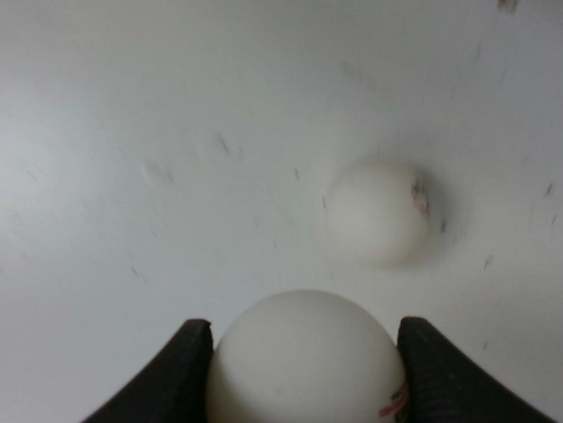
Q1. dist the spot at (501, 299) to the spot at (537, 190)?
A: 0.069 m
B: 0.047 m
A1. B

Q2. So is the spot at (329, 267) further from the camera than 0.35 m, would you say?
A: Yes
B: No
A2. B

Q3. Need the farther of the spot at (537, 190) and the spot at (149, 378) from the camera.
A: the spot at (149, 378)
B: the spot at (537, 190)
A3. B

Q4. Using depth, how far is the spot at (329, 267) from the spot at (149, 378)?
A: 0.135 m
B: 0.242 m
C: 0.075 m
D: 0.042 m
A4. A

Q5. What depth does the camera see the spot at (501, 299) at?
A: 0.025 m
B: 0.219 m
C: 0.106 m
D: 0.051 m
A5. B

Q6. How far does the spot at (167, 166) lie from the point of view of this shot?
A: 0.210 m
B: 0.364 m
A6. A

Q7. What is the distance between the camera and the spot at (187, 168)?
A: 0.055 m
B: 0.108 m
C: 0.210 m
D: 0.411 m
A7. C

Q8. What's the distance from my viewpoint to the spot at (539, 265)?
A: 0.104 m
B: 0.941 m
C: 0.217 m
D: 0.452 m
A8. C

